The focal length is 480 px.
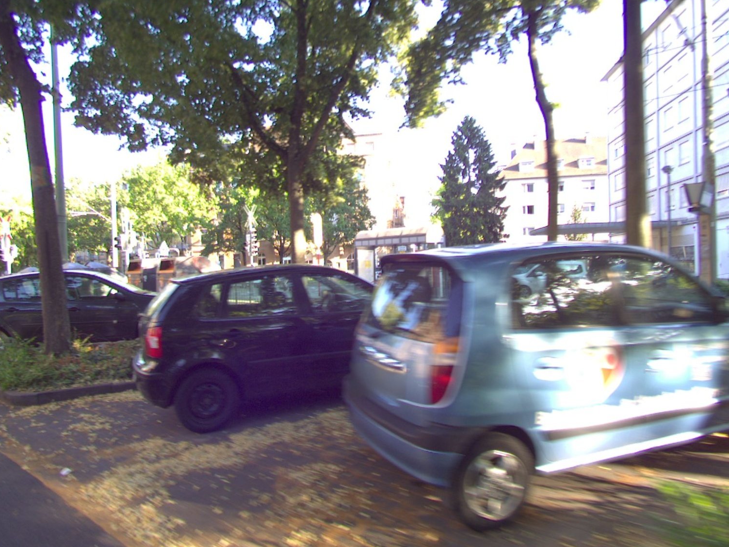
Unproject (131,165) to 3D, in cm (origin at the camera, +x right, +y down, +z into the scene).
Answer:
(-2139, -959, 4298)

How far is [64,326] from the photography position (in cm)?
647

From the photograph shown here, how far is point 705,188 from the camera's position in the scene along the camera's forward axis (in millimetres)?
32048

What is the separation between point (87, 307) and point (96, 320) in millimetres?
264

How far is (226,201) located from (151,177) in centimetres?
1794

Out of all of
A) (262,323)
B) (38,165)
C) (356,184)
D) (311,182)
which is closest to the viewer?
(262,323)

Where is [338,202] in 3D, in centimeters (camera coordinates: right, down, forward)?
(-59, -157, 1087)

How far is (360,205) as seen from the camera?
54362 millimetres

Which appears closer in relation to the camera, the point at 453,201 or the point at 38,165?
the point at 38,165

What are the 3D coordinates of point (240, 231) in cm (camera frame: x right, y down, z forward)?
(-1621, -536, 6190)

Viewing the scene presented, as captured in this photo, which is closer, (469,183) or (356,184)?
(356,184)

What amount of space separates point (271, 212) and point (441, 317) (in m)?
50.8

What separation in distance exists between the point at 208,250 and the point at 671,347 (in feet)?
195

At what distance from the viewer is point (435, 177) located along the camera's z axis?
144ft

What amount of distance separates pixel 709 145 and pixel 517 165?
3464 cm

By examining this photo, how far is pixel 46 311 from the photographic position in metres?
7.85

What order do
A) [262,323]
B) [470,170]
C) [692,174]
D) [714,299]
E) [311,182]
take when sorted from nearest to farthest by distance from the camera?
[714,299] < [262,323] < [311,182] < [692,174] < [470,170]

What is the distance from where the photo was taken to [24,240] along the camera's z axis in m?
46.0

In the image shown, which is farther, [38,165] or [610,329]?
[38,165]

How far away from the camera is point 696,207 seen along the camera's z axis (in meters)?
33.1

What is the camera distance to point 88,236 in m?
55.9

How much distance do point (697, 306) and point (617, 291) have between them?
813 mm

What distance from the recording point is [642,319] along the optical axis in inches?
120
